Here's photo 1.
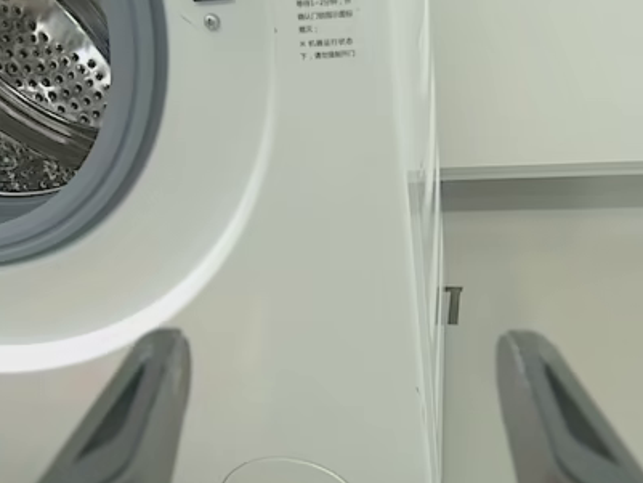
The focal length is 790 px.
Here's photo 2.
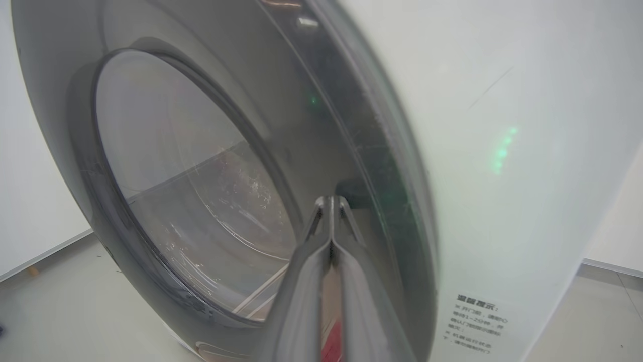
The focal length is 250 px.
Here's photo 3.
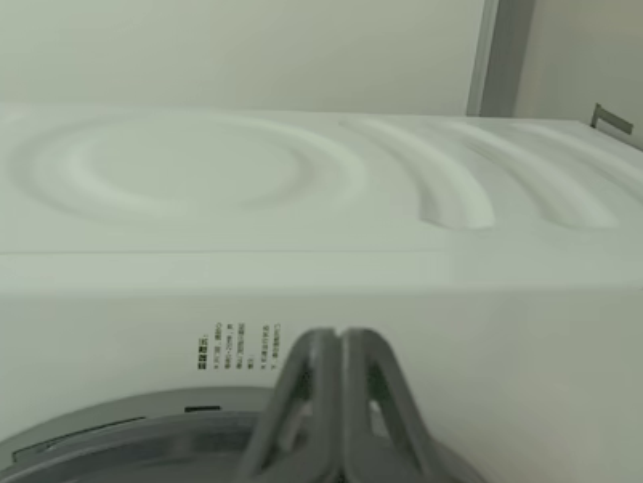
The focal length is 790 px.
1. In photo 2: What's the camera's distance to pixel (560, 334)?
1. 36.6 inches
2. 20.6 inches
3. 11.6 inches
2
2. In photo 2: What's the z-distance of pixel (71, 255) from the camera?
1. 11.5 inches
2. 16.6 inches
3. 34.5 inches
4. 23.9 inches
3
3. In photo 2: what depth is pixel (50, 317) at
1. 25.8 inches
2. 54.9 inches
1
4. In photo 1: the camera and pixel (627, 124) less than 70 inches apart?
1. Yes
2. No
1
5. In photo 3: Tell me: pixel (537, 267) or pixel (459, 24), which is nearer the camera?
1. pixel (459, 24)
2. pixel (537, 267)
2
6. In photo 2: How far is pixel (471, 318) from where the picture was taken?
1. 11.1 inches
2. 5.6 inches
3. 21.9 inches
2
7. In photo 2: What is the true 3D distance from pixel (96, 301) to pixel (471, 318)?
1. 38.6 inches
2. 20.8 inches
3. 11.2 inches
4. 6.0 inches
1
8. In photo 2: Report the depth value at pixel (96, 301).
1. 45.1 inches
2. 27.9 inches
2
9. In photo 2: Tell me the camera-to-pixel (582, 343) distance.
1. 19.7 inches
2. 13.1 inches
1
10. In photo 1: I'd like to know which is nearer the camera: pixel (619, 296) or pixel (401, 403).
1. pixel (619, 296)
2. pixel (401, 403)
2
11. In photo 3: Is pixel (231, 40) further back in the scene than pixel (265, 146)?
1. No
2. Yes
2
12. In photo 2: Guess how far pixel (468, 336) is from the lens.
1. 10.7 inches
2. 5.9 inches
2
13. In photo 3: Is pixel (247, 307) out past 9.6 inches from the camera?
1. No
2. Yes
2
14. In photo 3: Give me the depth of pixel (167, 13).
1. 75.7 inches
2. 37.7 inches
2
